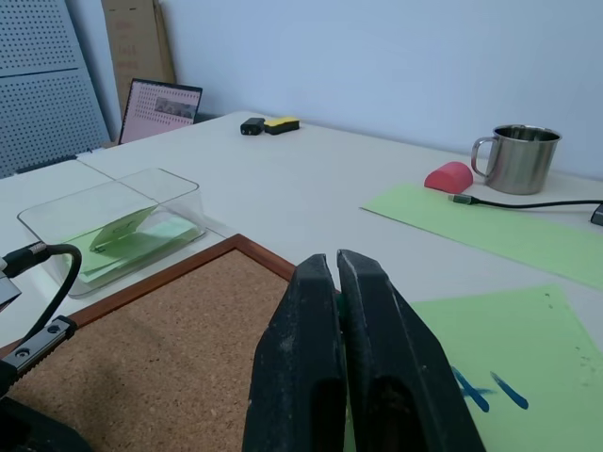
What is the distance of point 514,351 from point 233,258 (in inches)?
9.16

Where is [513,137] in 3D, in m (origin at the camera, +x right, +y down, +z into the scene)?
(0.288, -0.123, 0.493)

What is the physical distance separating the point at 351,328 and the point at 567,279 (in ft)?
1.083

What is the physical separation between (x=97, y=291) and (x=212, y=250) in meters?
0.104

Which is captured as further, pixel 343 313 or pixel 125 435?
pixel 125 435

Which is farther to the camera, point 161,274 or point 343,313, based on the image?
point 161,274

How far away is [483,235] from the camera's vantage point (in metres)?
0.379

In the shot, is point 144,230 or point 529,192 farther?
point 529,192

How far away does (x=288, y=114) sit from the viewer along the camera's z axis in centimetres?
83.1

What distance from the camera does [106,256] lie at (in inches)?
14.13

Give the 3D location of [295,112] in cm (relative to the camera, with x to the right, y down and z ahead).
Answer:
(-0.7, -25.7, 81.8)

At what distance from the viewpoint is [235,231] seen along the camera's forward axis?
0.408 meters

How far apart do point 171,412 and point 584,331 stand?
28.2cm

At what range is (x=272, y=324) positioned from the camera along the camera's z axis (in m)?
0.071

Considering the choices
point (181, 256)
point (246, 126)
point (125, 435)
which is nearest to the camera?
point (125, 435)

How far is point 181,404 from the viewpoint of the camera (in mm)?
213

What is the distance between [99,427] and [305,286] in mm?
195

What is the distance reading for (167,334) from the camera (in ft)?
0.859

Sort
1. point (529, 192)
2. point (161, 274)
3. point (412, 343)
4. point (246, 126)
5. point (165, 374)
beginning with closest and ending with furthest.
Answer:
point (412, 343) < point (165, 374) < point (161, 274) < point (529, 192) < point (246, 126)

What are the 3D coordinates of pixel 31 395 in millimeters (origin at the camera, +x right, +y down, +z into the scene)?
(-161, 100, 221)

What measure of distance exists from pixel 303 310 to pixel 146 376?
20.4cm

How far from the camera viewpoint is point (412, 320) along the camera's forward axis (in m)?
0.068

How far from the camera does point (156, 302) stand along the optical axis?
0.293 meters
